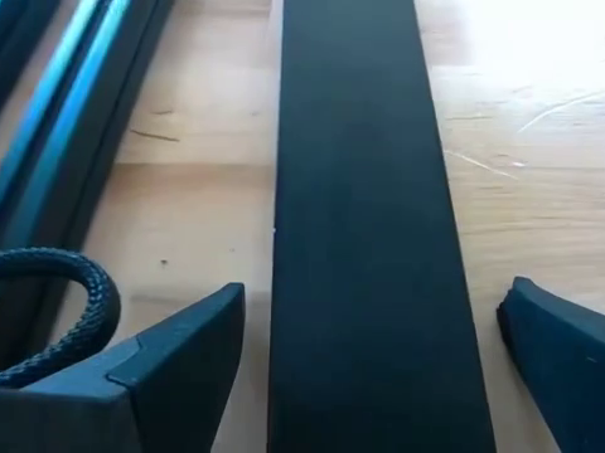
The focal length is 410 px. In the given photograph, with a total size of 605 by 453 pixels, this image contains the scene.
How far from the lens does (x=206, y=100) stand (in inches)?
5.59

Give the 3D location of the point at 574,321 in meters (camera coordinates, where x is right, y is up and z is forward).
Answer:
(0.053, -0.019, 0.075)

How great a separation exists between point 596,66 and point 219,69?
12.3cm

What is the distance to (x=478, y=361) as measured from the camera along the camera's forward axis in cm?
8.9

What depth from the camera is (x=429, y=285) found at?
0.098 metres

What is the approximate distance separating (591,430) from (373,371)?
0.140 feet

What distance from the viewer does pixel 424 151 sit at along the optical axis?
0.375ft

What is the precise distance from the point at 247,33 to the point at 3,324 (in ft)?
0.389

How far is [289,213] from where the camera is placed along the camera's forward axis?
11.1 centimetres

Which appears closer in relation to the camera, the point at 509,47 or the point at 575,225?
the point at 575,225

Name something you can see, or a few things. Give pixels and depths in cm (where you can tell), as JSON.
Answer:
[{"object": "flat black strip", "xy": [369, 189], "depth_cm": 11.1}, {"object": "braided cable", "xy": [101, 300]}]

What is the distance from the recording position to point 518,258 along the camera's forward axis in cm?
10.0

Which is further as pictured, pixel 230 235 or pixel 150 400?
pixel 230 235

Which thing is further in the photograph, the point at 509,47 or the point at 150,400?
the point at 509,47

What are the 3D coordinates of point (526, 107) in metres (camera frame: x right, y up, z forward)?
(0.067, 0.036, 0.117)

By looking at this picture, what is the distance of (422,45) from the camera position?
136 mm

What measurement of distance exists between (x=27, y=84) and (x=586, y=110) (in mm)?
185

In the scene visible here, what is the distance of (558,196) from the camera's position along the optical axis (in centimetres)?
10.4
